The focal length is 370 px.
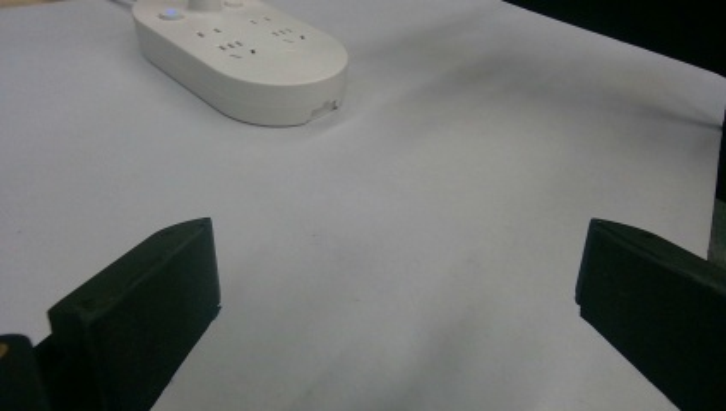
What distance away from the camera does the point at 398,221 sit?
195 millimetres

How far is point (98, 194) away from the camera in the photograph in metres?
0.179

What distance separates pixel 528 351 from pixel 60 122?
272 mm

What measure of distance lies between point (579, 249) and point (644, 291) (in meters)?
0.150

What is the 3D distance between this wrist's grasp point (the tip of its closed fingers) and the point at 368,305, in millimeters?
58

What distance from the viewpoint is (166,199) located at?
183 millimetres

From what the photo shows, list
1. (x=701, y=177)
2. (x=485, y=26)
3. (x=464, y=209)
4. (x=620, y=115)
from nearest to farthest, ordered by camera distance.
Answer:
(x=464, y=209) < (x=701, y=177) < (x=620, y=115) < (x=485, y=26)

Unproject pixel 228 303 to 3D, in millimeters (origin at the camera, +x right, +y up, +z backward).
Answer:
(-55, -40, -150)

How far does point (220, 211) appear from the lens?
0.599 ft

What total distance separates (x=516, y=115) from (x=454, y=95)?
0.168ft

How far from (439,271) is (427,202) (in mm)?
46

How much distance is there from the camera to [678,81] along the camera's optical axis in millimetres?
397

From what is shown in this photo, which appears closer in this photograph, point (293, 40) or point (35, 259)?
point (35, 259)

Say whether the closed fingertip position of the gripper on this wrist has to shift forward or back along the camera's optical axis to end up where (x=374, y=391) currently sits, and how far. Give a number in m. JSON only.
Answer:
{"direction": "forward", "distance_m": 0.022}

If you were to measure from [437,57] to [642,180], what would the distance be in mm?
198

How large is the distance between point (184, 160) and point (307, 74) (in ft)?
0.291

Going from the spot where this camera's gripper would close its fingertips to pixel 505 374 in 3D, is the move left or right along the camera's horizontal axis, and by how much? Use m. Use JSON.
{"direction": "right", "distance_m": 0.047}

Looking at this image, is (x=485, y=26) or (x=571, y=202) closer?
(x=571, y=202)

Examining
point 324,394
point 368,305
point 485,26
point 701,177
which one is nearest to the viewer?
point 324,394

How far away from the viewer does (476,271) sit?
0.180m

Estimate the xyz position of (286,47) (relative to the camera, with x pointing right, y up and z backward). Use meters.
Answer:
(-0.052, 0.108, -0.252)

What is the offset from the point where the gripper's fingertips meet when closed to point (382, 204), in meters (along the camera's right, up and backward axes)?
(0.001, 0.008, -0.089)

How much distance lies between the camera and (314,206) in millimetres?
194

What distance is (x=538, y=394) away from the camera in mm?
142

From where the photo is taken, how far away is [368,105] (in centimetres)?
27.2

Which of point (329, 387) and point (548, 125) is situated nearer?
point (329, 387)

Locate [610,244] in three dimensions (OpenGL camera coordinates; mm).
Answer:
(48, -7, -72)
